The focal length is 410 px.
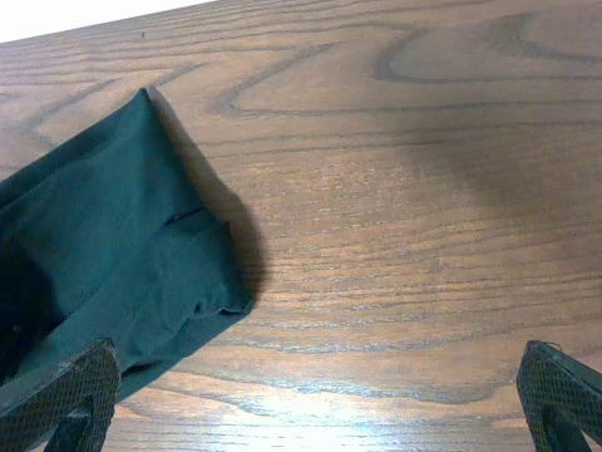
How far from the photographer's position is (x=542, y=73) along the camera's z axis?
283mm

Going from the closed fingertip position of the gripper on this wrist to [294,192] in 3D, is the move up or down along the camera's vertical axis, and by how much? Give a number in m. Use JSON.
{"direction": "up", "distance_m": 0.060}

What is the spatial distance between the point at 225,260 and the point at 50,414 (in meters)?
0.219

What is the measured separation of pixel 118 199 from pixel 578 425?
0.337 metres

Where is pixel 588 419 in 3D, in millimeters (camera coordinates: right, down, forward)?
(52, 35, 70)

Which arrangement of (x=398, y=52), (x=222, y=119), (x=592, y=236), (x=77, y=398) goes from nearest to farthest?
1. (x=77, y=398)
2. (x=592, y=236)
3. (x=398, y=52)
4. (x=222, y=119)

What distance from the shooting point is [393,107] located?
1.003 feet

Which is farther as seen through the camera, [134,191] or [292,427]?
[134,191]

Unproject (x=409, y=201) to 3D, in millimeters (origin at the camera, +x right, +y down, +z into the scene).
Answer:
(78, -18, 289)

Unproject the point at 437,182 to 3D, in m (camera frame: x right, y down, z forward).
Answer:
(0.097, -0.031, 0.286)

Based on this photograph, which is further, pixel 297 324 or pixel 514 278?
pixel 297 324

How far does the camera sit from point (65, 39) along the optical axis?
1.320 feet

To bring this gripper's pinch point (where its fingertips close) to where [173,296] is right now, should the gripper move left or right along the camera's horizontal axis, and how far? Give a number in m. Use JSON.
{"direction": "left", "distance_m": 0.094}

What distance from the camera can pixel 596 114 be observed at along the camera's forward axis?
0.268m

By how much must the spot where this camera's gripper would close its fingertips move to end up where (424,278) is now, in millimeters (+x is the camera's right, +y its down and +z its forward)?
(81, 1, 181)

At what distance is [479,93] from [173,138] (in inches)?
9.70

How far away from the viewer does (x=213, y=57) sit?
13.99 inches

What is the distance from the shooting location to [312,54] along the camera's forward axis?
33.2cm

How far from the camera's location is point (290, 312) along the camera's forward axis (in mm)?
294

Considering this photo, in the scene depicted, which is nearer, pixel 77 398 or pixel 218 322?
pixel 77 398

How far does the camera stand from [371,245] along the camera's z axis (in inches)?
11.39

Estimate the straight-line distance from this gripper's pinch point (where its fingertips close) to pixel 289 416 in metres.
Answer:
0.209

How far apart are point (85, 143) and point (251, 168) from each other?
152mm

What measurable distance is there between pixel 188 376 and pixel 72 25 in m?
0.351

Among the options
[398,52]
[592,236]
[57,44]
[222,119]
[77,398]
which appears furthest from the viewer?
[57,44]

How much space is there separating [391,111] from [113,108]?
247mm

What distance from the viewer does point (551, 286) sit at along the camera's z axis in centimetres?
25.5
